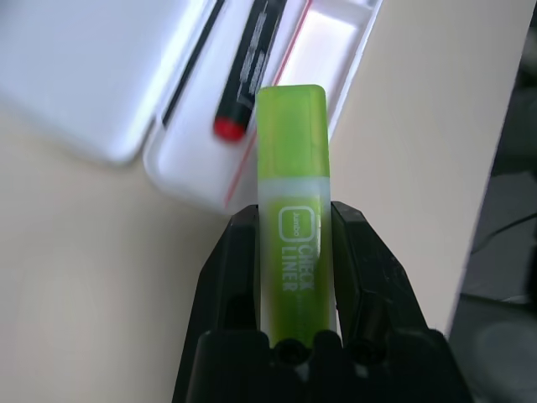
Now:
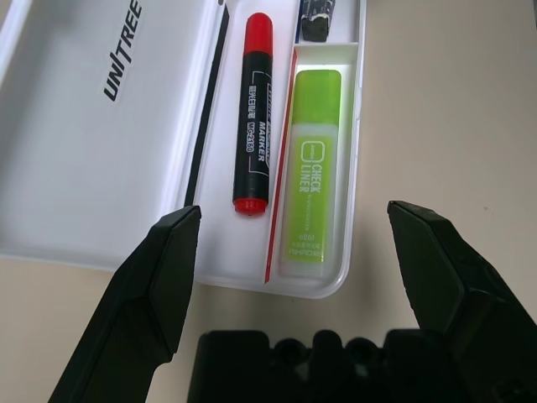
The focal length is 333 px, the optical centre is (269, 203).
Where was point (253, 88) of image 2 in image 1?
[263, 17]
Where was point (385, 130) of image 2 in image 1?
[368, 102]
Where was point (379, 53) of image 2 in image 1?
[388, 27]
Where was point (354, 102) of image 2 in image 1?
[351, 66]
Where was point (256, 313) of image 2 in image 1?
[206, 230]
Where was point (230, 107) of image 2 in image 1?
[233, 29]
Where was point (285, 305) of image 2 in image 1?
hidden
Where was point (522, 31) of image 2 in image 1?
[510, 54]
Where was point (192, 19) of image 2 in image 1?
out of view
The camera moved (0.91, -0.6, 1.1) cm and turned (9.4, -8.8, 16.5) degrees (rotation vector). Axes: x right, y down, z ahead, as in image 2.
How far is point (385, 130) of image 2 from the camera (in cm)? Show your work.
Match in image 1: (368, 102)
Lens distortion: small
Without the rotation = (368, 102) rotated by (-9.4, 8.8, -16.5) degrees = (394, 124)
Shift in x = 394 − 385 = 9 px, too small to triangulate
Depth by eye ≈ 17.9 cm
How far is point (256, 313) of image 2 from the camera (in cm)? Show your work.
Match in image 1: (206, 230)
Lens distortion: small
Without the rotation = (206, 230) rotated by (-9.4, 8.8, -16.5) degrees = (274, 295)
Shift in x = 274 − 256 = 18 px
Pixels from centre = 274 − 269 = 5 px
Depth = (focal length × move right − pixels from centre × move ahead) ÷ shift = (333 × 0.91 − 5 × 1.1) ÷ 18 = (303.03 − 5.5) ÷ 18 = 297.53 ÷ 18 = 16.5 cm
